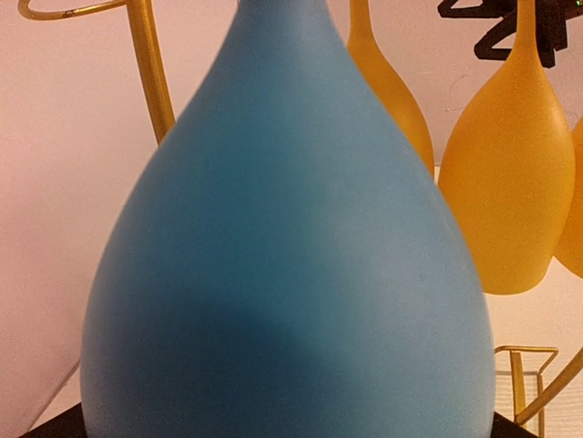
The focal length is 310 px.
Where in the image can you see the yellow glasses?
(515, 182)

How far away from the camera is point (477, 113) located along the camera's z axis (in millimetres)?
120

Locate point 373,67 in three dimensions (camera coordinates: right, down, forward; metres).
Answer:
(0.041, -0.066, 0.126)

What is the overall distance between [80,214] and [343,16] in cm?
58.7

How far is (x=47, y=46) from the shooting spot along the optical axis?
0.249 metres

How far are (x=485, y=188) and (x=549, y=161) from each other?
3.4 cm

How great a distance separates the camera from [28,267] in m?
0.270

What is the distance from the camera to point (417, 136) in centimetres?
13.3

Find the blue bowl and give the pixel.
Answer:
(291, 255)

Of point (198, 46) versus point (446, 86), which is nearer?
point (198, 46)

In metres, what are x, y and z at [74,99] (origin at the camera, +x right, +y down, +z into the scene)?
(-0.256, -0.141, 0.303)

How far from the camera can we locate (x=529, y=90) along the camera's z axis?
98 millimetres

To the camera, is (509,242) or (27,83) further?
(27,83)

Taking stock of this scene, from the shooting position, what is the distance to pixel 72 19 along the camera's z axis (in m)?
0.267

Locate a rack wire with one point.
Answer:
(150, 68)

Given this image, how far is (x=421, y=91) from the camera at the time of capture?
1.866ft

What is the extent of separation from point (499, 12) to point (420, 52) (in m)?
0.301

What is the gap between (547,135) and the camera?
97mm

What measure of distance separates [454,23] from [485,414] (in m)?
0.653

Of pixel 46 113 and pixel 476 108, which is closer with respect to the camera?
pixel 476 108
